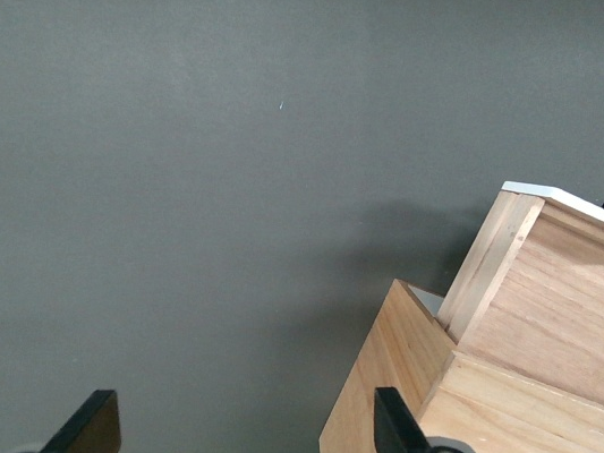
Given the wooden box at (458, 412) and the pulled-out drawer at (555, 315), the closer one to the gripper is the wooden box.
